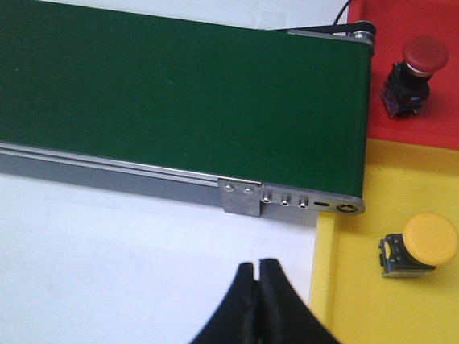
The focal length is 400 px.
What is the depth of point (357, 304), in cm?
33.3
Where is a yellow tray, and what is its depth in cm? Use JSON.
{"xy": [437, 329], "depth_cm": 32.3}
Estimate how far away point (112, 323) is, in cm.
32.6
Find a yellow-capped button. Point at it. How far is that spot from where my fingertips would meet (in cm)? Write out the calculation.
Where the fingertips would meet: pixel (265, 292), depth ≈ 11.7 cm
Yellow-capped button: pixel (430, 237), depth ≈ 27.4 cm
Ahead = object depth − fingertip depth = 27.4 − 11.7 = 15.7 cm
Right of the fingertips ≈ 11.8 cm
Down from the fingertips ≈ 0.5 cm
Straight-line distance = √(ahead² + right² + down²) = √(15.7² + 11.8² + 0.5²) = 19.6 cm
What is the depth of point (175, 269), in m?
0.344
